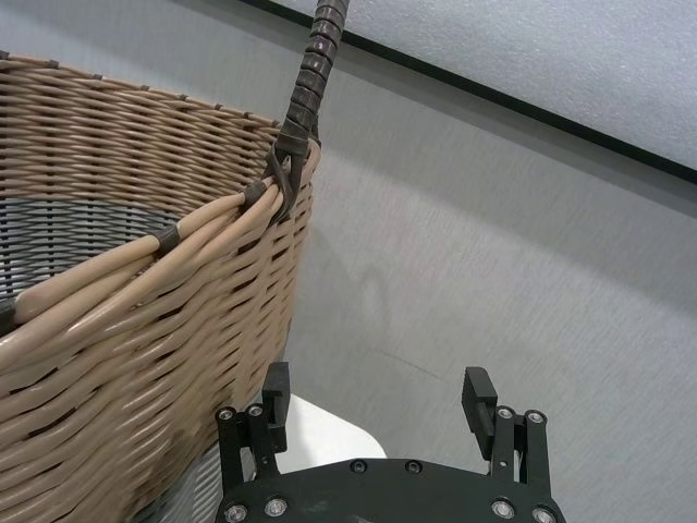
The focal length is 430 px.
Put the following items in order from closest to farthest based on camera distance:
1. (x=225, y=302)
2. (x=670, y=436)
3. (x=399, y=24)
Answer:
(x=225, y=302)
(x=399, y=24)
(x=670, y=436)

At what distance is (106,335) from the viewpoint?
0.101 m

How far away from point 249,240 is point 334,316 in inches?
18.37

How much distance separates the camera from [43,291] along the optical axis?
8.8 centimetres

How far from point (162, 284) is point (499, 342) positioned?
51.5 cm

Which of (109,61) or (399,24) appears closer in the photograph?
(399,24)

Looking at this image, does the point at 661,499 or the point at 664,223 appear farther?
the point at 661,499

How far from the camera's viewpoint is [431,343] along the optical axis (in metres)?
0.583

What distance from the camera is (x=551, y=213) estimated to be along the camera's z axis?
0.480 m

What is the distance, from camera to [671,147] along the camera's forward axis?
40.9 centimetres

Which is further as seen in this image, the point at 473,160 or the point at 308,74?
the point at 473,160

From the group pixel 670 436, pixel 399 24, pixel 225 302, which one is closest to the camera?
pixel 225 302

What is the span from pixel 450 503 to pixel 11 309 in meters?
0.102

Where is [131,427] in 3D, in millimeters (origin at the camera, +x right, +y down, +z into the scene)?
(-68, 51, 132)

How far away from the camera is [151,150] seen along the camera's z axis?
42.6 centimetres

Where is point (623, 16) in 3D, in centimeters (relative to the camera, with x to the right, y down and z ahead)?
(24.8, -22.3, 38.4)

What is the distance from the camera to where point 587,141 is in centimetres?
44.4

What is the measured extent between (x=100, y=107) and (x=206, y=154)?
10.3cm

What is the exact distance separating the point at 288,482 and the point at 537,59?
1.465 ft

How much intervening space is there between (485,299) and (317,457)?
10.79 inches

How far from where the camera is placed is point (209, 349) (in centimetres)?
15.4

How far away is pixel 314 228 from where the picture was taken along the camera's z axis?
22.48 inches

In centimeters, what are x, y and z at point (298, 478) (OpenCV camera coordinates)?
(-1.2, 5.3, 10.4)
